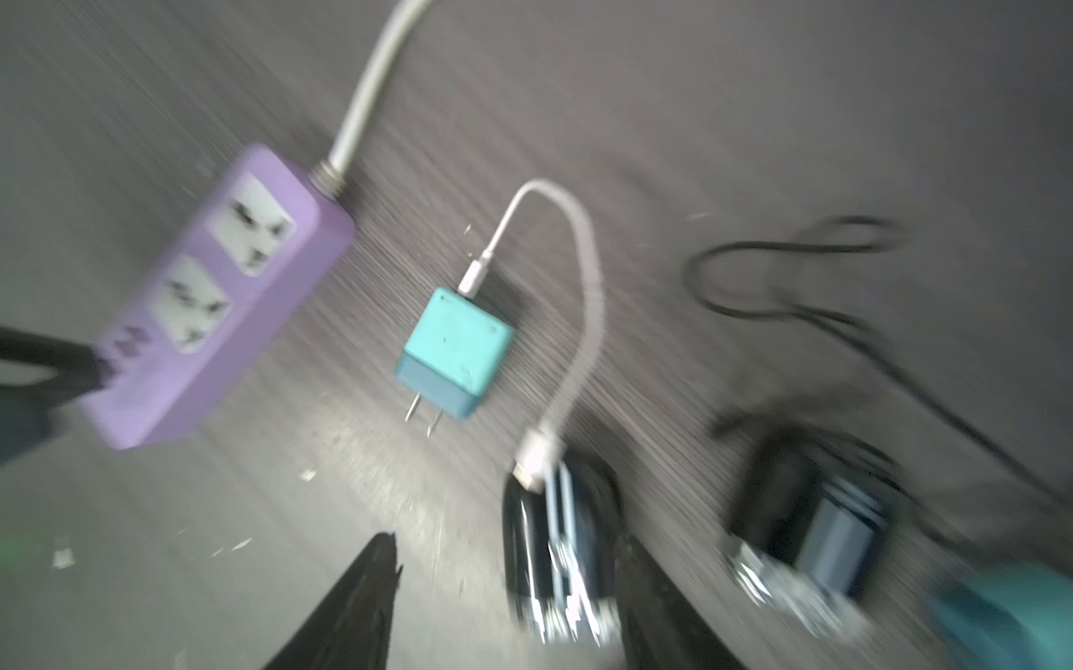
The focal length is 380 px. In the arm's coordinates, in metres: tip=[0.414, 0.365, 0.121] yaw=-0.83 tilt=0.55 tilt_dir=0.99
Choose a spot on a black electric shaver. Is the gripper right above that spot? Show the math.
Black electric shaver: pixel (558, 540)
Spot straight below the gripper: (543, 478)
Gap right in the picture ≈ 0.007 m
Gap up in the picture ≈ -0.022 m
Picture right, in the arm's axes = (cos(yaw), sin(yaw)) = (cos(-0.83), sin(-0.83)) = (0.675, -0.738)
Picture up, in the arm's axes = (-sin(yaw), cos(yaw)) = (0.738, 0.675)
Move = gap right × picture right + gap up × picture up = 0.007 × (0.675, -0.738) + (-0.022) × (0.738, 0.675) = (-0.012, -0.020) m
Target = tip + move = (0.414, 0.365) + (-0.012, -0.020) = (0.402, 0.345) m
Length of the move = √((-0.012)² + (-0.020)²) = 0.023 m
Lined up (within 0.02 m)? 0.023 ≥ 0.02, so no
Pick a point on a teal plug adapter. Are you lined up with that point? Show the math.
Teal plug adapter: pixel (455, 359)
Spot straight below the gripper: (543, 478)
Gap right in the picture ≈ -0.038 m
Gap up in the picture ≈ 0.046 m
Picture right, in the arm's axes = (cos(yaw), sin(yaw)) = (cos(-0.83), sin(-0.83)) = (0.675, -0.738)
Picture up, in the arm's axes = (-sin(yaw), cos(yaw)) = (0.738, 0.675)
Move = gap right × picture right + gap up × picture up = -0.038 × (0.675, -0.738) + 0.046 × (0.738, 0.675) = (0.008, 0.059) m
Target = tip + move = (0.414, 0.365) + (0.008, 0.059) = (0.422, 0.424) m
Length of the move = √(0.008² + 0.059²) = 0.060 m
Lined up (within 0.02 m)? 0.060 ≥ 0.02, so no
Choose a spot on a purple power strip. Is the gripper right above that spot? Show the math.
Purple power strip: pixel (220, 296)
Spot straight below the gripper: (543, 478)
Gap right in the picture ≈ -0.157 m
Gap up in the picture ≈ 0.073 m
Picture right, in the arm's axes = (cos(yaw), sin(yaw)) = (cos(-0.83), sin(-0.83)) = (0.675, -0.738)
Picture up, in the arm's axes = (-sin(yaw), cos(yaw)) = (0.738, 0.675)
Move = gap right × picture right + gap up × picture up = -0.157 × (0.675, -0.738) + 0.073 × (0.738, 0.675) = (-0.052, 0.165) m
Target = tip + move = (0.414, 0.365) + (-0.052, 0.165) = (0.362, 0.530) m
Length of the move = √((-0.052)² + 0.165²) = 0.173 m
Lined up (within 0.02 m)? 0.173 ≥ 0.02, so no
